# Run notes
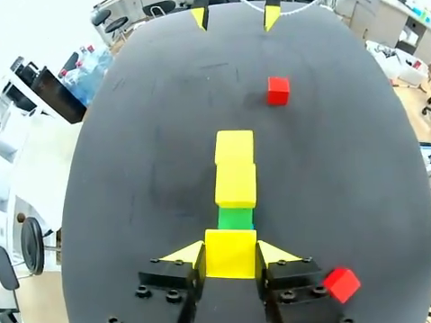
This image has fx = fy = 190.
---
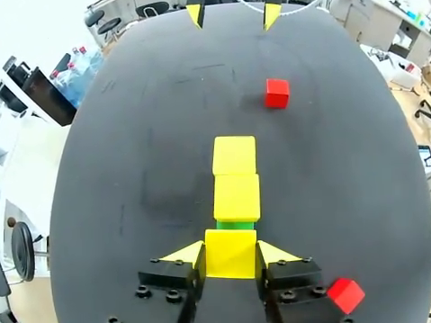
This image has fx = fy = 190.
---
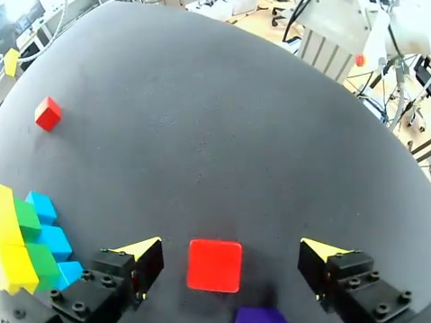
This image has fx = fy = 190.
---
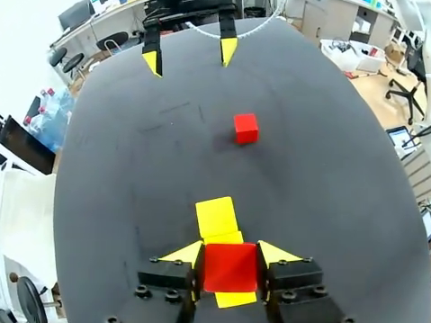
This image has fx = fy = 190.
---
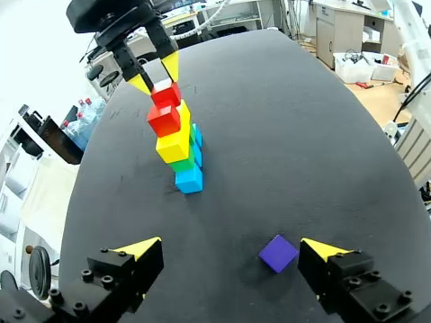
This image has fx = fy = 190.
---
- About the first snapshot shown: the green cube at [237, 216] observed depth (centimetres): 16.0
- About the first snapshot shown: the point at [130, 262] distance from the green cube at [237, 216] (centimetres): 17.6
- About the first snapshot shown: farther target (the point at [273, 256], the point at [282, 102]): point at [282, 102]
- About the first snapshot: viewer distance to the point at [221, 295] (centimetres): 18.3
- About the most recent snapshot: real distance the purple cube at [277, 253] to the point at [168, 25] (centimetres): 262.2
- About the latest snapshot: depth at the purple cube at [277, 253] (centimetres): 16.7
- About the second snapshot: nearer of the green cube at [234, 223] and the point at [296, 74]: green cube at [234, 223]
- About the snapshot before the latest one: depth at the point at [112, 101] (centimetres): 38.2
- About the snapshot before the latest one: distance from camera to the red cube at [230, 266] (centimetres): 9.8
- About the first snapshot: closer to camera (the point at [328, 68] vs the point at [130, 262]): point at [130, 262]
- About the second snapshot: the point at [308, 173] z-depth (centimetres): 21.2
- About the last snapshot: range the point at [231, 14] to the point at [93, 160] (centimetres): 279.5
